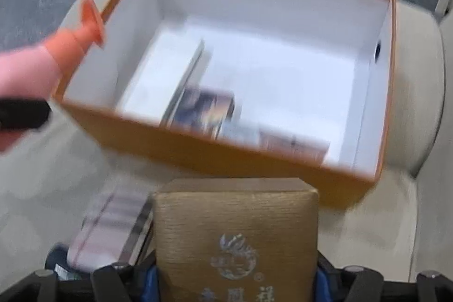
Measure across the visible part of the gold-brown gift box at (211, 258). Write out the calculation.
Real span ≈ 5.0 cm
Endpoints: (155, 258), (316, 258)
Apparent span = 316 - 155 = 161 px
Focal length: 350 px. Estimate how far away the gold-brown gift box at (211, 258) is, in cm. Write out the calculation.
Distance from the camera = focal length · real span / apparent span = 350 · 5.0 / 161 = 10.9 cm
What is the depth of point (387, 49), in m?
0.289
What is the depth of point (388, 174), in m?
0.385
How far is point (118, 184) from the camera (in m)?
0.342
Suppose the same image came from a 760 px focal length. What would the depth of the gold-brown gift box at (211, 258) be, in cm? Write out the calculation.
Distance from the camera = focal length · real span / apparent span = 760 · 5.0 / 161 = 23.6 cm
